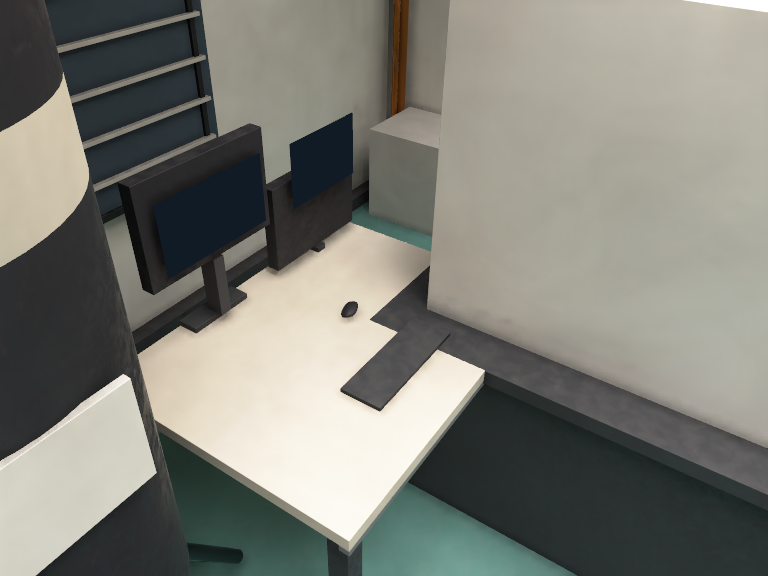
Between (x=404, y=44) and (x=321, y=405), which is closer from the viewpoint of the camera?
(x=321, y=405)

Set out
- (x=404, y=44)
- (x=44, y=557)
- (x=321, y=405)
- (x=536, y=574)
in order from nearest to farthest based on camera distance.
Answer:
(x=44, y=557)
(x=321, y=405)
(x=536, y=574)
(x=404, y=44)

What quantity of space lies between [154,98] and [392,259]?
1127 millimetres

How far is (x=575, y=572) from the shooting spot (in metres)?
2.152

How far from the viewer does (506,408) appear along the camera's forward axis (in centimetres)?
196.5

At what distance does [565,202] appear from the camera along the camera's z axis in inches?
64.62

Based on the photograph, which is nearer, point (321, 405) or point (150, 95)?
point (321, 405)

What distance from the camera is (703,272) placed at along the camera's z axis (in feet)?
5.022

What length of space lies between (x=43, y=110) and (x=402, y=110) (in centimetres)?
332.4

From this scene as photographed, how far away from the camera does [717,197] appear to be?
1432mm

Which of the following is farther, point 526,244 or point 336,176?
point 336,176

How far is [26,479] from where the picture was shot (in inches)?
36.65

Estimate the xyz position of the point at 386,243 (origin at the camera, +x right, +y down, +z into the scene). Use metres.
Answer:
(0.009, -0.162, 2.405)

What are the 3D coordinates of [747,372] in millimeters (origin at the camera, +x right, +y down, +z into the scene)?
(872, 203, 1589)

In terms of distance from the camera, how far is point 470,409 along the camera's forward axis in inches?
80.92

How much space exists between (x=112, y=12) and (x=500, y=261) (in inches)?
62.56

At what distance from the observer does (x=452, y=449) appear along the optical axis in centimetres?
220.1

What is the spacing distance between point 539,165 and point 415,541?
4.398 ft

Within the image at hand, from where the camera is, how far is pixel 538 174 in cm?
164.6

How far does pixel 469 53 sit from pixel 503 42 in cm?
9.3

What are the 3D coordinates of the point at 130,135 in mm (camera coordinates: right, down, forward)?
(-959, -577, 2507)

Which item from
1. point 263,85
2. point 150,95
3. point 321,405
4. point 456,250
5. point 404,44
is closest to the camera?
point 321,405

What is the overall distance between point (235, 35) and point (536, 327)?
1.917 m
